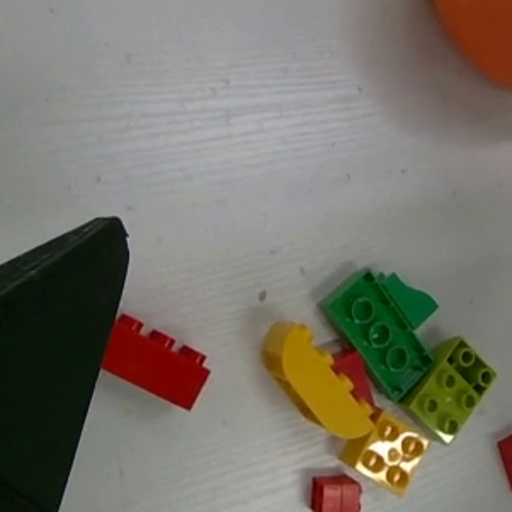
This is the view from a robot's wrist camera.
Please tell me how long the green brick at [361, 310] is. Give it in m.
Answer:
Roughly 0.067 meters.
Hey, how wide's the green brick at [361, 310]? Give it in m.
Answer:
Probably around 0.029 meters.
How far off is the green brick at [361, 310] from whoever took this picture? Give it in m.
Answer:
Roughly 0.347 meters.
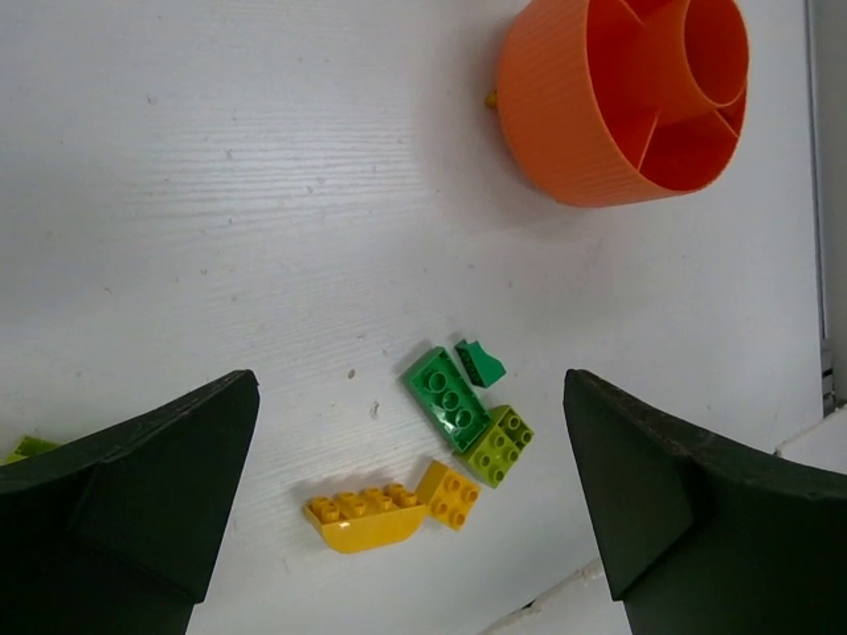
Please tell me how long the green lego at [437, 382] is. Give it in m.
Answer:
Roughly 0.066 meters.
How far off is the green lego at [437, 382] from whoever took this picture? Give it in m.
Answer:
Roughly 0.325 meters.
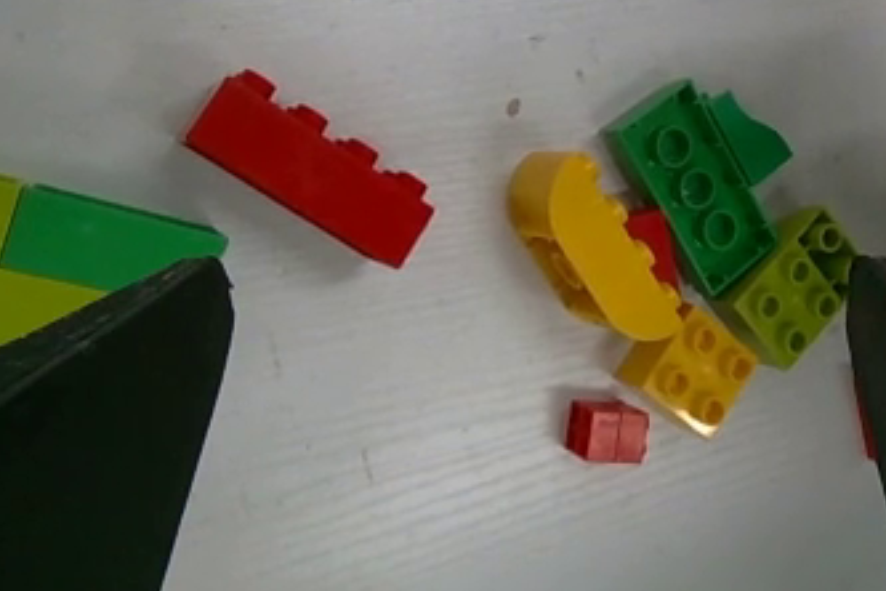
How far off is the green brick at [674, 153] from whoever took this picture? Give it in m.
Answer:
Roughly 0.333 meters.
